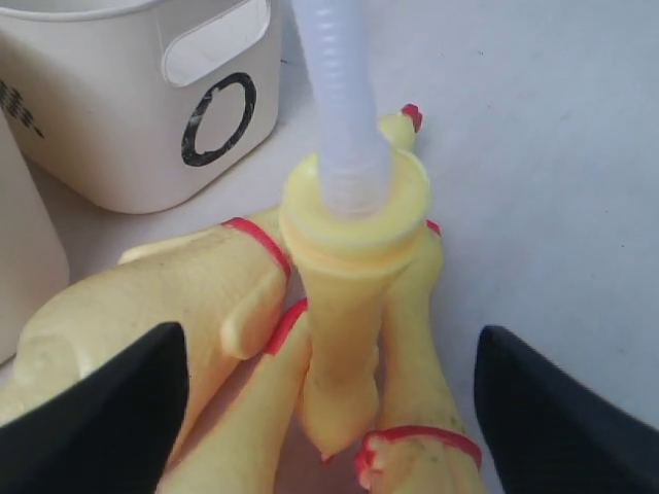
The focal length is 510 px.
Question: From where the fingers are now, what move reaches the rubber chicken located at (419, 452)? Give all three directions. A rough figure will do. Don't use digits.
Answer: Right three centimetres / down seven centimetres / forward four centimetres

